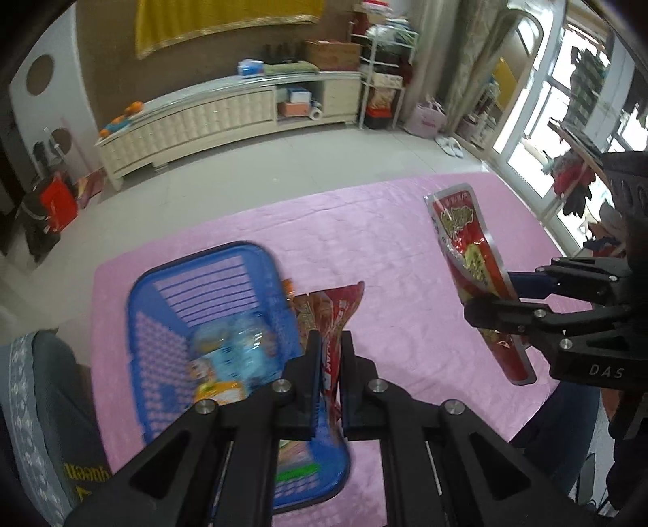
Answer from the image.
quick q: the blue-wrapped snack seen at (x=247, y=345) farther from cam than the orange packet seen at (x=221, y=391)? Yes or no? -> Yes.
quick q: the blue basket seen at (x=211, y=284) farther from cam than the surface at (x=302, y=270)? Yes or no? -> No.
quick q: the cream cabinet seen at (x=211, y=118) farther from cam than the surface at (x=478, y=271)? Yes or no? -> Yes.
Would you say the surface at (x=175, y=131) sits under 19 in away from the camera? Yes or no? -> No.
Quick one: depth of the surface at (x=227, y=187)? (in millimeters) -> 1118 mm.
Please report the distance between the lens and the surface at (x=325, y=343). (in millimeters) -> 107 mm.
